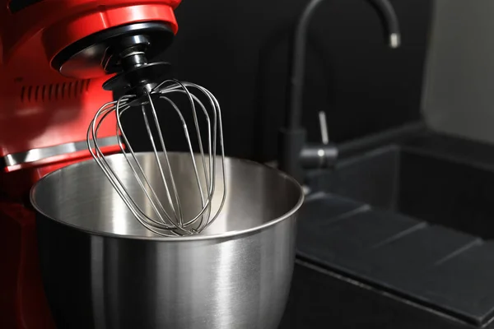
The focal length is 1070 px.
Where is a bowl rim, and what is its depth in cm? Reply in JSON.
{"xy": [173, 238], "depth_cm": 82.2}
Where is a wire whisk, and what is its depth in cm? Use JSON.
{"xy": [202, 160], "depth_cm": 101.8}
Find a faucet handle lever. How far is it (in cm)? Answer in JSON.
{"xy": [323, 127], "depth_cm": 147.4}
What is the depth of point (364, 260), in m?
1.217
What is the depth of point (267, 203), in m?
1.008
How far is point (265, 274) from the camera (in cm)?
87.4
